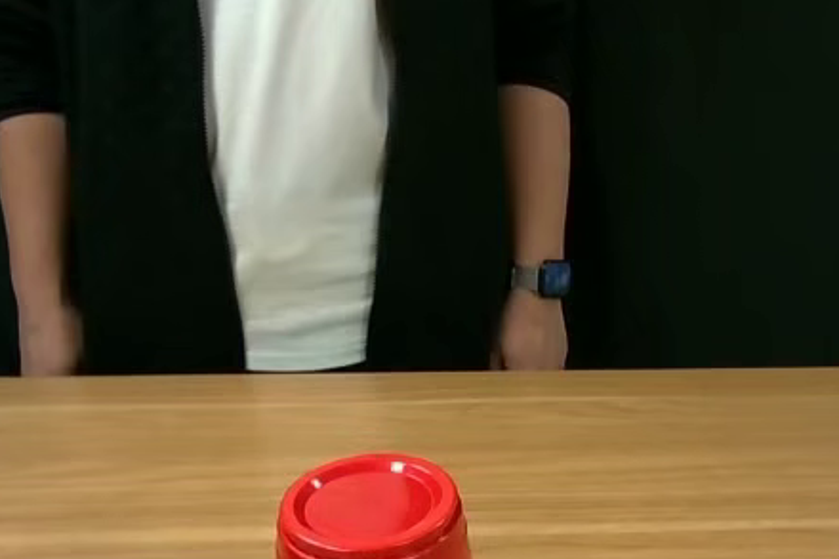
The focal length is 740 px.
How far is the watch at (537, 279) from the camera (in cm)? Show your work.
Physical size ~ 5.5 cm
Edges: (511, 279), (571, 279)
Size in the image = 571 - 511 = 60 px
Distance = focal length * physical size / size in the image = 740 * 5.5 / 60 = 67.8 cm
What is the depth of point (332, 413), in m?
0.578
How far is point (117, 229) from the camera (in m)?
0.635
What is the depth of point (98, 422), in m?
0.568
